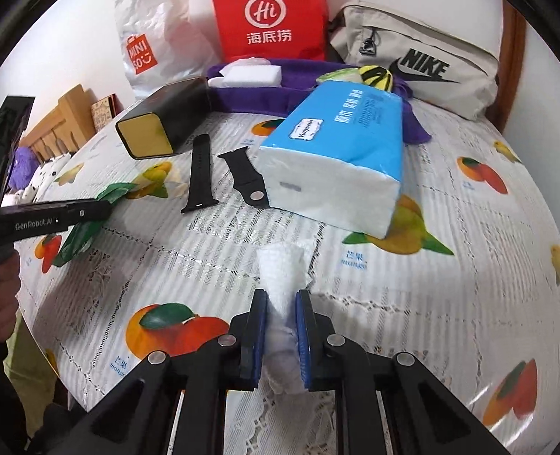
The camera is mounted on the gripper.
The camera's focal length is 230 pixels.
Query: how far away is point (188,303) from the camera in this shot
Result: ~5.2 inches
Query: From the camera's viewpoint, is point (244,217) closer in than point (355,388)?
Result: no
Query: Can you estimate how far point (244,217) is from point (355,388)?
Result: ~5.5 inches
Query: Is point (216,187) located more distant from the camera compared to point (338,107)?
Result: yes
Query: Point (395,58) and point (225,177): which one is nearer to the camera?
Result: point (225,177)
